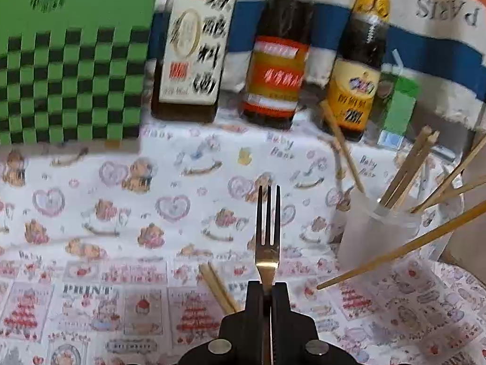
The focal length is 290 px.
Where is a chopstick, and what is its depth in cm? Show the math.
Position in the image: (348, 158)
Edges: (322, 100), (364, 193)
Span in the image = √((364 − 322)² + (193 − 100)²) = 102 px
Real span ≈ 12.3 cm
Distance from the camera = focal length × real span / span in the image = 290 × 12.3 / 102 = 35.0 cm
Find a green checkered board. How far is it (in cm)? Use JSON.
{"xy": [53, 59], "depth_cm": 15.3}
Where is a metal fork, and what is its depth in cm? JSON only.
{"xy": [265, 263], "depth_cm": 14.1}
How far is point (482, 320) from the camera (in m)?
0.295
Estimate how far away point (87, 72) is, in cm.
17.2
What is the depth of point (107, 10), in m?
0.151
